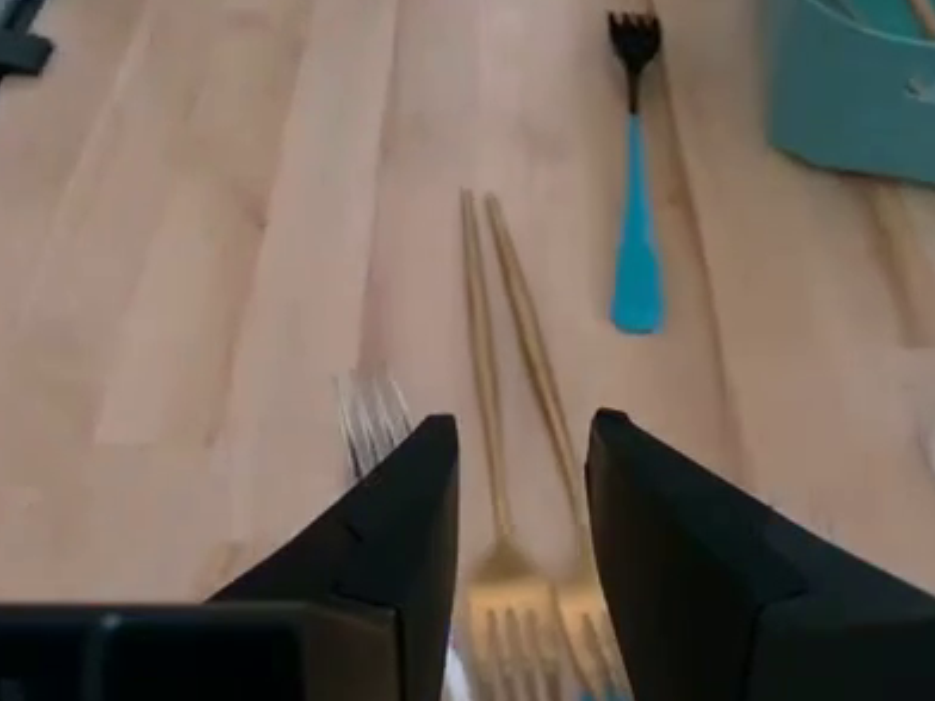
Tapping the blue-handled fork at (635,234) on its right edge sends it which way, away from the centre or toward the centre of the image? Answer in JSON.
=> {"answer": "toward the centre"}
If a bug swapped left and right in a detector, which object would it wrongly call the right one, the silver fork at (375,420) or the blue-handled fork at (635,234)? Answer in JSON.
=> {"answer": "the silver fork"}
